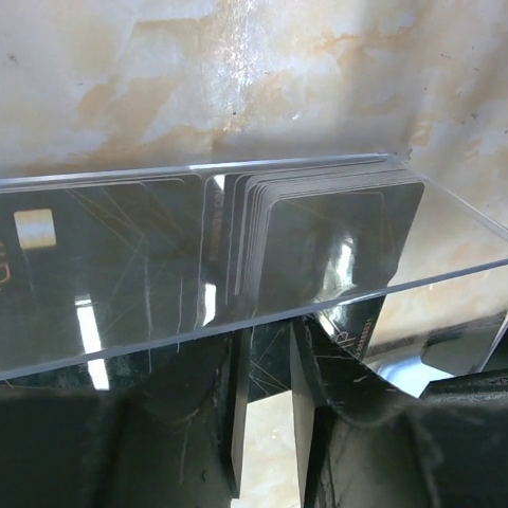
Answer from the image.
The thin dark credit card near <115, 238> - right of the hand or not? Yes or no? no
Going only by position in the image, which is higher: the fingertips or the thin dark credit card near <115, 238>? the thin dark credit card near <115, 238>
